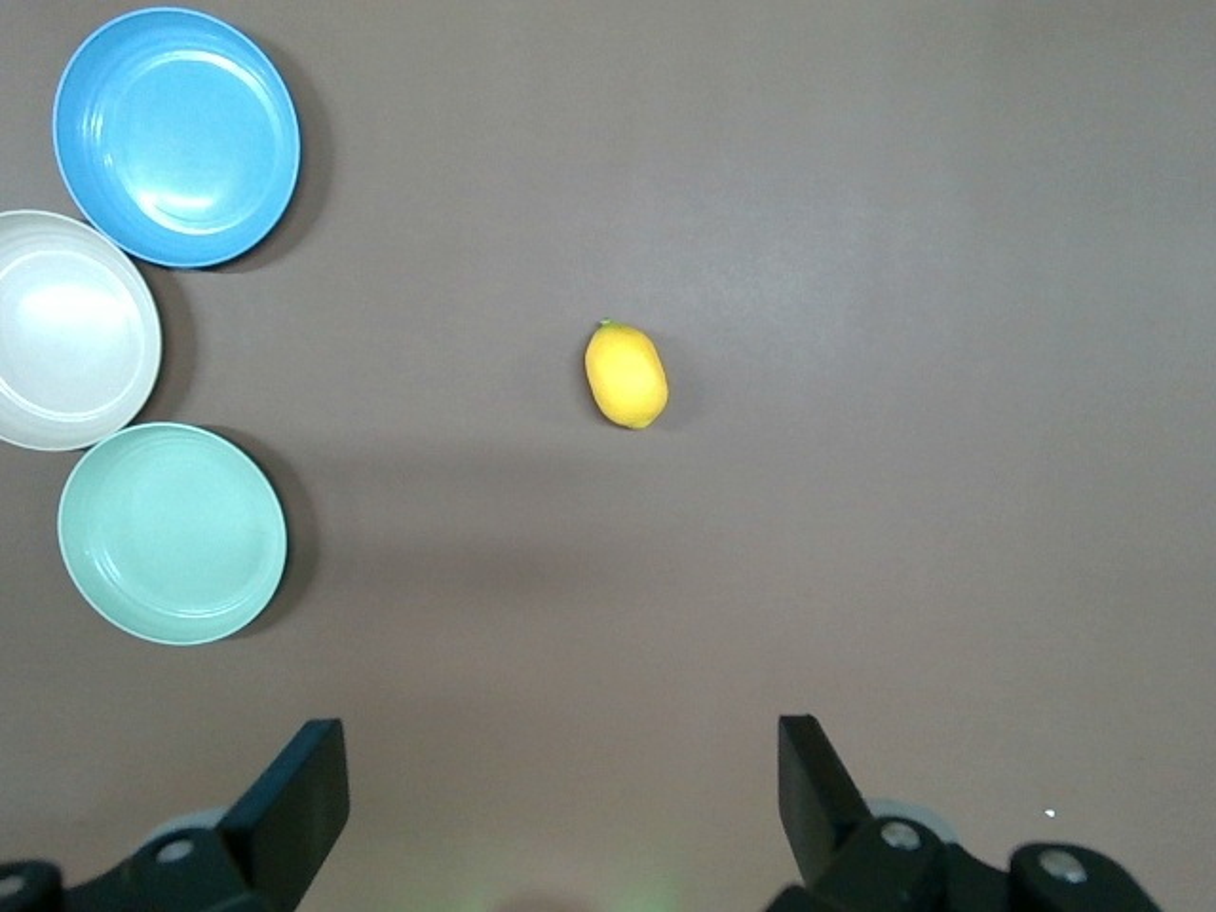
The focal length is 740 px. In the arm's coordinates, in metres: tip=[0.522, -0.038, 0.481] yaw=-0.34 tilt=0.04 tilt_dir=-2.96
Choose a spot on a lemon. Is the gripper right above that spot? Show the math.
Lemon: at (627, 379)
Where the gripper would land: (611, 453)
Gap right in the image ≈ 0.015 m
Gap up in the image ≈ 0.067 m
Image right, in the arm's axes = (cos(yaw), sin(yaw)) = (cos(-0.34), sin(-0.34)) = (0.943, -0.333)
Image up, in the arm's axes = (-sin(yaw), cos(yaw)) = (0.333, 0.943)
Move = gap right × image right + gap up × image up = 0.015 × (0.943, -0.333) + 0.067 × (0.333, 0.943) = (0.036, 0.058) m
Goal = tip + move = (0.522, -0.038) + (0.036, 0.058) = (0.558, 0.020) m
Distance to move = √(0.036² + 0.058²) = 0.068 m
Lined up (within 0.02 m)? 0.068 ≥ 0.02, so no
